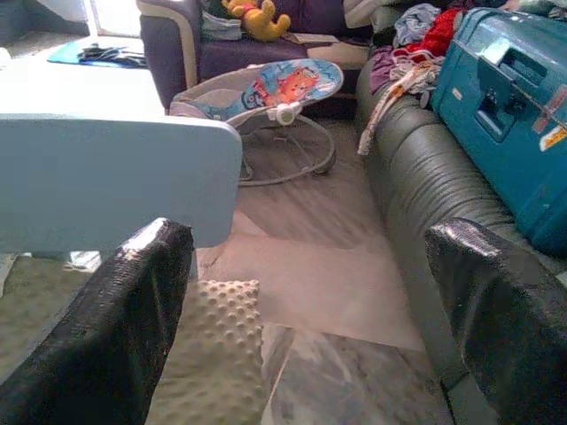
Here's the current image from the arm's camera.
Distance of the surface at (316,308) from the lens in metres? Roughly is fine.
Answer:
1.02
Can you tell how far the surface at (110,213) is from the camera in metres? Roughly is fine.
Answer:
0.50
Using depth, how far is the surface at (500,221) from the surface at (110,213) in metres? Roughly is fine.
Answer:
0.66
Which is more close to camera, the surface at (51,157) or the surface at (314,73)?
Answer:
surface at (51,157)
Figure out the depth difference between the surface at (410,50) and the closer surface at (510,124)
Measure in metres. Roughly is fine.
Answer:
0.51
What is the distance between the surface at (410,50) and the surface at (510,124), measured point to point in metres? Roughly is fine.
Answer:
0.62
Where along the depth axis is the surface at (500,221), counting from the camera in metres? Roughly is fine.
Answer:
0.66
